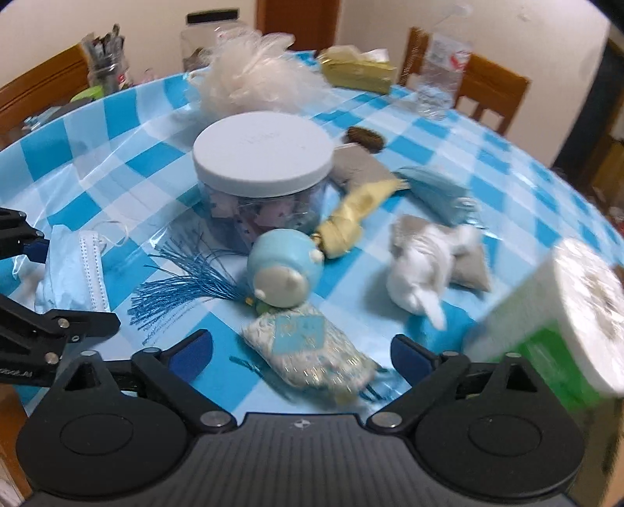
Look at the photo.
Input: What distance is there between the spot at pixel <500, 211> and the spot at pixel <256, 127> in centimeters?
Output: Just about 28.3 cm.
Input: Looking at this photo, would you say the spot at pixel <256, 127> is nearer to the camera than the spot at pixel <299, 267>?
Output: Nope.
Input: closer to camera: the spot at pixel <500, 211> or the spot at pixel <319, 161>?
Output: The spot at pixel <319, 161> is nearer.
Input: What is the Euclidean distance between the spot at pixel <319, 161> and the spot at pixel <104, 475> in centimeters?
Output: approx 18.1 cm
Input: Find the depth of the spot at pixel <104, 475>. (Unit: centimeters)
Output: Around 3.2 cm.
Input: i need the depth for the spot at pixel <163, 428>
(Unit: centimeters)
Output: It's 4.9 cm away.
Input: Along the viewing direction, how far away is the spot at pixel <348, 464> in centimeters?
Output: It's 4.4 cm away.
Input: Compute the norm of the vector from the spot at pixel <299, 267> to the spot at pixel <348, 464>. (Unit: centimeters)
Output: About 12.1 cm.
